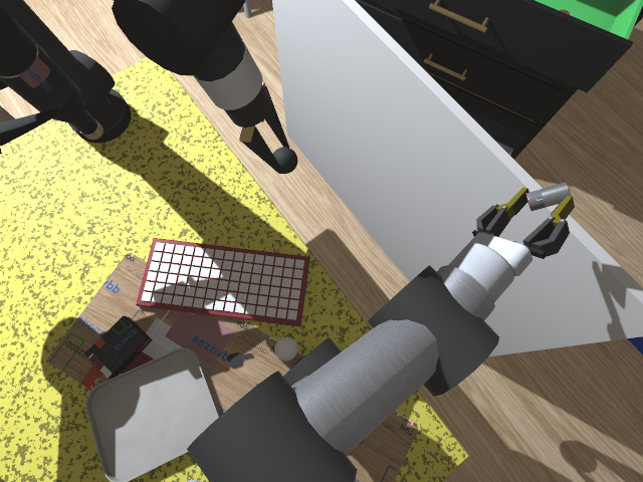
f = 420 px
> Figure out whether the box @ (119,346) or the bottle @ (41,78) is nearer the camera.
Closer: the bottle
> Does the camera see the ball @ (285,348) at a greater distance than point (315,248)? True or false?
false
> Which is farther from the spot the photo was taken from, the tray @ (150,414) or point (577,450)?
I think point (577,450).
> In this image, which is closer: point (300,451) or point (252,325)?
Point (300,451) is closer to the camera.
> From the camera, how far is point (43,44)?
68.3 centimeters, roughly.
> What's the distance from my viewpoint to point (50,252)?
It's about 79.8 centimeters away.
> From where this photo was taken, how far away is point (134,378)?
72.6 centimeters, roughly.
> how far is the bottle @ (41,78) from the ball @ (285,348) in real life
51.0 centimeters
